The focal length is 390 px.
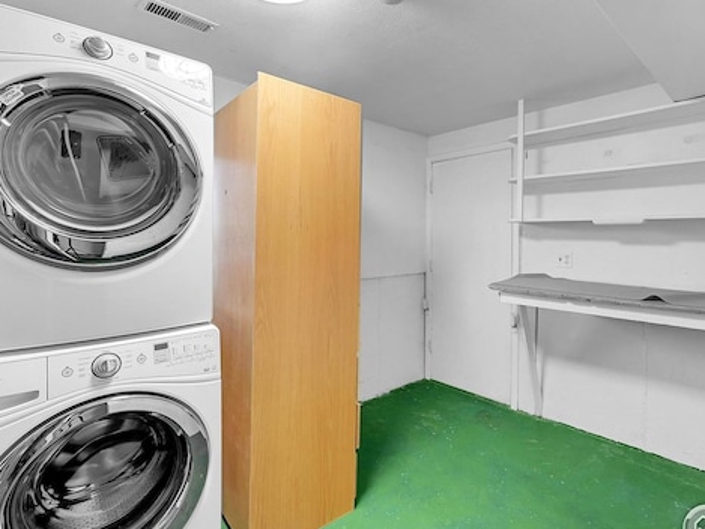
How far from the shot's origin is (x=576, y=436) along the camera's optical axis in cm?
243

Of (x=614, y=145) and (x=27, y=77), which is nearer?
(x=27, y=77)

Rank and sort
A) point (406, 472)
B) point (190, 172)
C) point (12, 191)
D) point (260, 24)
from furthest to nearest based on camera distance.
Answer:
point (406, 472)
point (260, 24)
point (190, 172)
point (12, 191)

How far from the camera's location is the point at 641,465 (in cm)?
210

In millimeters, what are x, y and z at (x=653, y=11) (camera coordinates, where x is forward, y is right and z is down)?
(1063, 888, -747)

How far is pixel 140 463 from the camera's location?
1270 millimetres

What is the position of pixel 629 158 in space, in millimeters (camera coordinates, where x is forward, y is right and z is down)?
(2253, 1714, -655)

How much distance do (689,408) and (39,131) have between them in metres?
3.12

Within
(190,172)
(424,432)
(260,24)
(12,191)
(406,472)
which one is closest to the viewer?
(12,191)

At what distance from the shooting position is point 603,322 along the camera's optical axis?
2393mm

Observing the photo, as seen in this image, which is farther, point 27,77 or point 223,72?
point 223,72

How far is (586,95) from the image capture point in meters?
2.36

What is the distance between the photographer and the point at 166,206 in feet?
4.07

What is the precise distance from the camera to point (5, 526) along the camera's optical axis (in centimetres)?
105

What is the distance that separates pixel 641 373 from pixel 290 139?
2419 millimetres

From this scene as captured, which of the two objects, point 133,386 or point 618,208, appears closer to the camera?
point 133,386

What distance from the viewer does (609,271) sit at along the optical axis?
2356 mm

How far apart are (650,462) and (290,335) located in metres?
2.21

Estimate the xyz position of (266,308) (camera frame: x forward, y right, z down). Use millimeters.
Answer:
(1553, -324, 171)

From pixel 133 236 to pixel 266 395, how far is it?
2.52 feet

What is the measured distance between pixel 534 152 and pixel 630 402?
176 centimetres

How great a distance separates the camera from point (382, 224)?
10.4ft

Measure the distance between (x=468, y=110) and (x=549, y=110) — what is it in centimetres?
55
